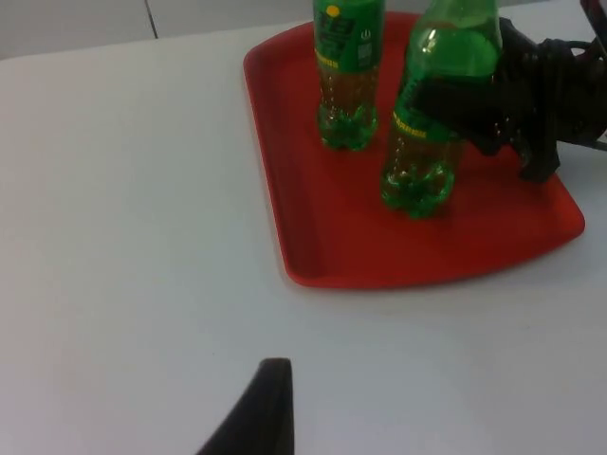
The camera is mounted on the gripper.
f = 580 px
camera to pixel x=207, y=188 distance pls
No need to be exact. approx. 55 cm
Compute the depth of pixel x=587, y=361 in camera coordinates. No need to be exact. approx. 42 cm
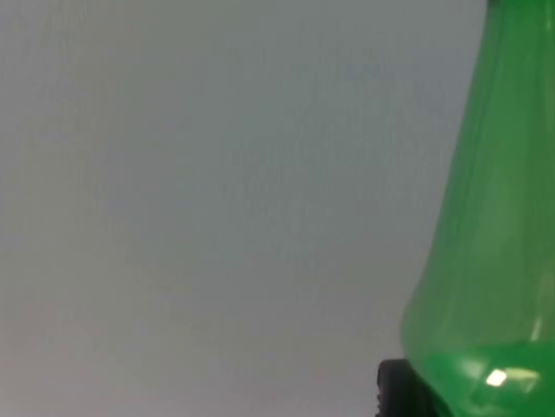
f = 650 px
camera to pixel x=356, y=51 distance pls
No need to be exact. approx. 26 cm
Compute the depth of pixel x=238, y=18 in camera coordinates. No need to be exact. approx. 26 cm
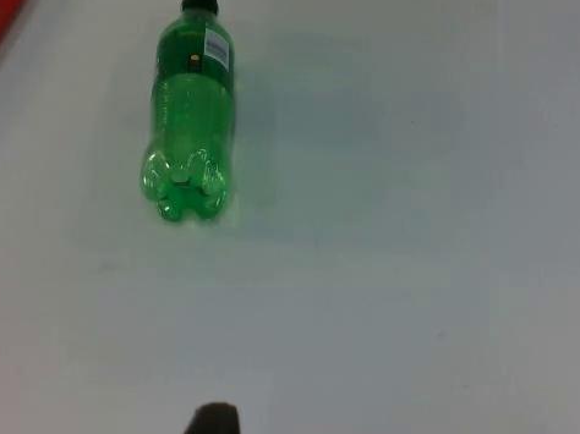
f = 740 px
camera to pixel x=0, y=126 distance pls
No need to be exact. approx. 59 cm
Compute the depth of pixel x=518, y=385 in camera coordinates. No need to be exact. approx. 43 cm
